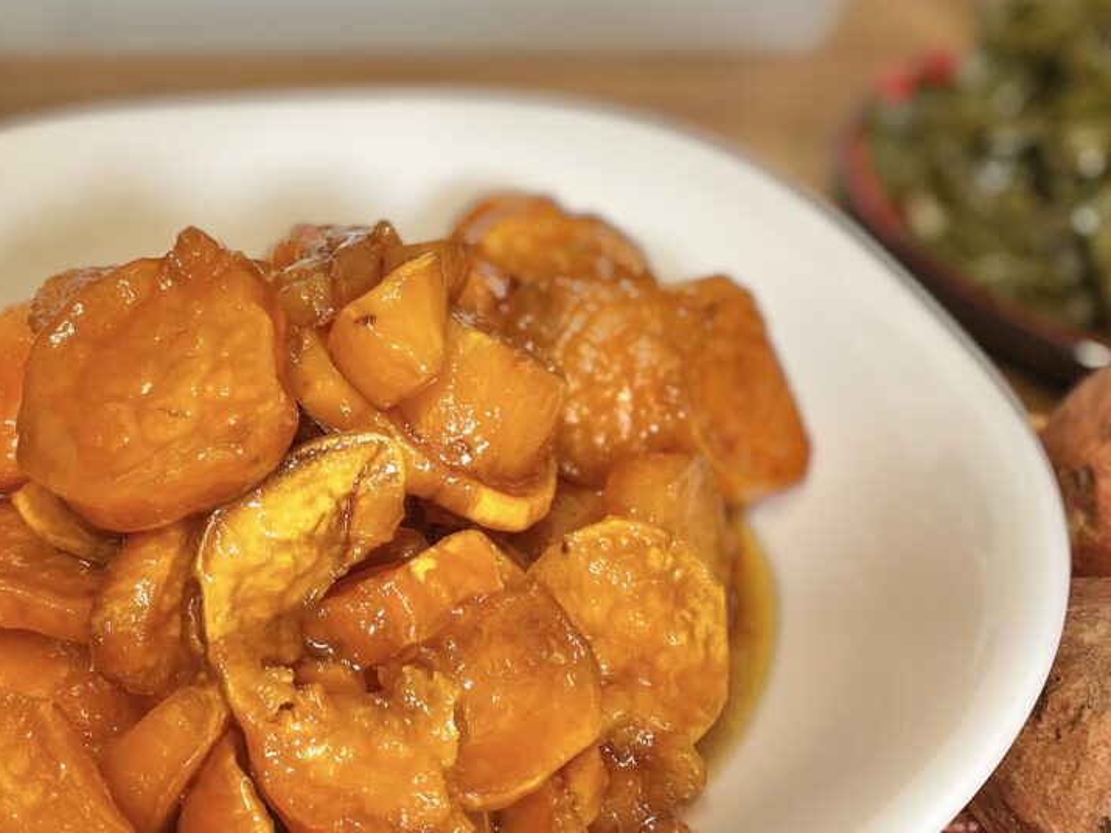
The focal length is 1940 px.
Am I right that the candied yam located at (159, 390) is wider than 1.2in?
Yes
